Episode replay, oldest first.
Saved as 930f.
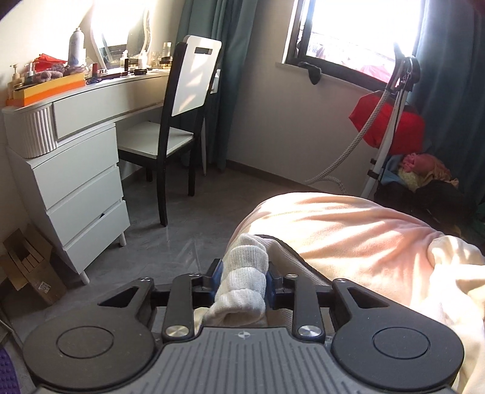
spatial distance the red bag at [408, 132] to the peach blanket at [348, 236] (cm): 96.1
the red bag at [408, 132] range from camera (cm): 87.3
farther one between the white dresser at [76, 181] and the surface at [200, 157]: surface at [200, 157]
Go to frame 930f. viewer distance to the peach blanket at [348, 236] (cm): 32.5
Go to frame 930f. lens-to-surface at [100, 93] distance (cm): 56.2
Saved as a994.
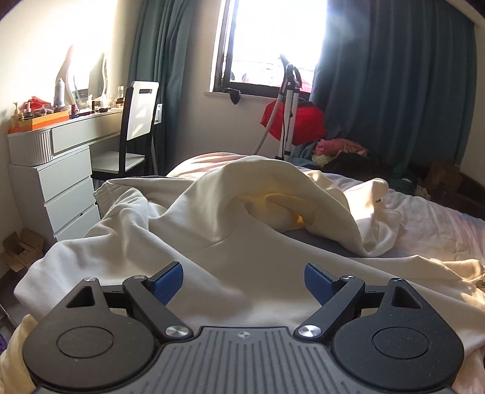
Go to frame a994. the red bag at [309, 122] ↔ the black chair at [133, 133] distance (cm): 110.6
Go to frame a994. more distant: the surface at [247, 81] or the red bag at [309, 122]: surface at [247, 81]
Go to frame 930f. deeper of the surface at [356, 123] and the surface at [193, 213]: surface at [193, 213]
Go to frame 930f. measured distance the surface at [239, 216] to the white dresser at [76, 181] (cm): 94.8
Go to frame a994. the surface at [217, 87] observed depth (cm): 172.5
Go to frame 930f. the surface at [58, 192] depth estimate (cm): 54.8
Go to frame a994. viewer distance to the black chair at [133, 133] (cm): 120.8
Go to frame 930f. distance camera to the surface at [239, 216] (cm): 137.5
